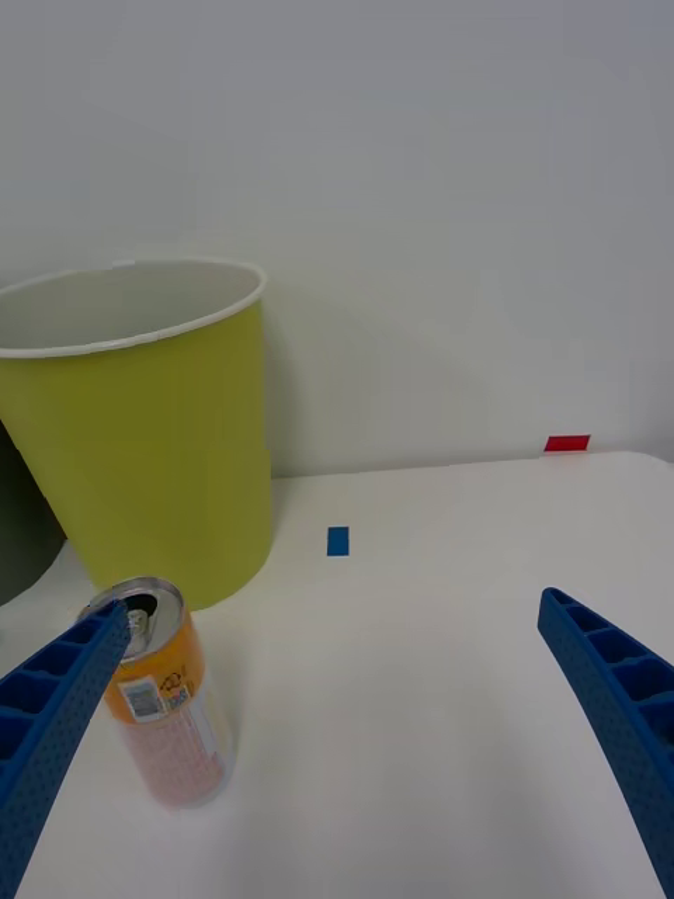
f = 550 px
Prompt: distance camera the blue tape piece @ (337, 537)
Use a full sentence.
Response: The depth of the blue tape piece @ (337, 537) is 48.9 cm.

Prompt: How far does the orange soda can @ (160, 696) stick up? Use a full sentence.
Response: As it sits, the orange soda can @ (160, 696) is 13.2 cm tall.

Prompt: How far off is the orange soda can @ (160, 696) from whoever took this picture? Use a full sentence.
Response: The orange soda can @ (160, 696) sits 25.1 cm from the camera.

